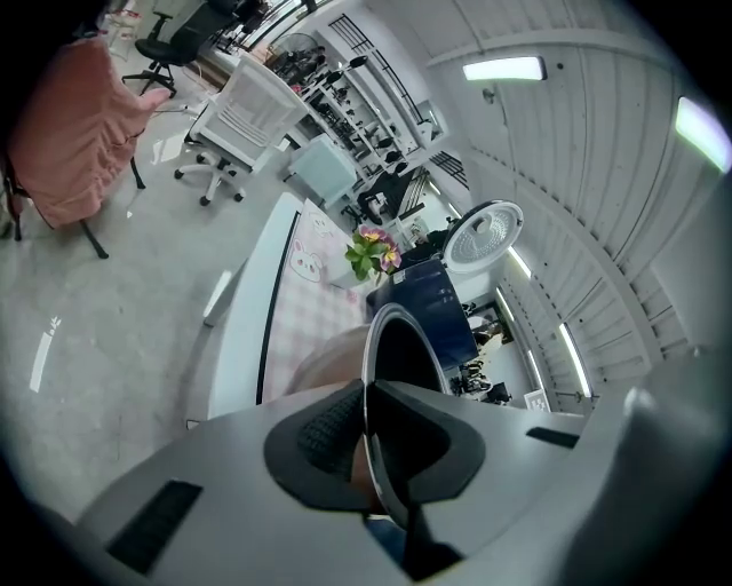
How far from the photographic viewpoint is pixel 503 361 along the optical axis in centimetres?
411.3

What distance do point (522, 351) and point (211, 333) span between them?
6.195m

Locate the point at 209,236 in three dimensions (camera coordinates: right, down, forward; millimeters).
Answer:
(-981, -382, 850)

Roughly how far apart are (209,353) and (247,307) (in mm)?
801

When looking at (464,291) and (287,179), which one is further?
(464,291)

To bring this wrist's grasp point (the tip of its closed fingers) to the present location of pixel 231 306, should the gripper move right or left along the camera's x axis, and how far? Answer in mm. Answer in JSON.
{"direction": "left", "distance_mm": 170}

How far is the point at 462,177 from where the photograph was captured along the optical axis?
368.2 cm

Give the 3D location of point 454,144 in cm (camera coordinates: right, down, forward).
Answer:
(182.7, -308.7, 261.3)

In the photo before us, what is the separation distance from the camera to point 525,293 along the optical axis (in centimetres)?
331.4

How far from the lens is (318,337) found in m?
0.282

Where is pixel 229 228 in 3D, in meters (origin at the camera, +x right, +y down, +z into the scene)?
(-0.948, -0.478, 0.988)

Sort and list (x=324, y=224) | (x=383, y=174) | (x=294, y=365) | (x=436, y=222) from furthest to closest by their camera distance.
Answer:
(x=436, y=222) → (x=383, y=174) → (x=324, y=224) → (x=294, y=365)

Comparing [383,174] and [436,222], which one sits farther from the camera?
[436,222]

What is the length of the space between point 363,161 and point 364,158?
0.075 metres

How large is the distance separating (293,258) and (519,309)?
546.3cm

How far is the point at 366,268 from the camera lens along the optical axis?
0.298 m

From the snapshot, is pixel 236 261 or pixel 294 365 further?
pixel 236 261

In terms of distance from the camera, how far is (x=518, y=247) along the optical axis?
2.956 metres

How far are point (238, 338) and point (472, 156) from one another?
4429mm

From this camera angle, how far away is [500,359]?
418.3cm

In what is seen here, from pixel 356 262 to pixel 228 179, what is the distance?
4.906ft

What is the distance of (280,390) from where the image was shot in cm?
18.8

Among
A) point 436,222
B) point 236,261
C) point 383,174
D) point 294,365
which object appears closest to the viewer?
point 294,365

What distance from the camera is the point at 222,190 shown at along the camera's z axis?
3.245 ft

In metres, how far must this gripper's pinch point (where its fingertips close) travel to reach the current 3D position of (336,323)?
0.233

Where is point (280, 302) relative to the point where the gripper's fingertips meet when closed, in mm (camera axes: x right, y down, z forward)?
(-133, -44, 134)

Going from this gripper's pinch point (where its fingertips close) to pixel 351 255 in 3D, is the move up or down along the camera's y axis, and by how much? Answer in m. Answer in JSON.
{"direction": "up", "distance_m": 0.123}
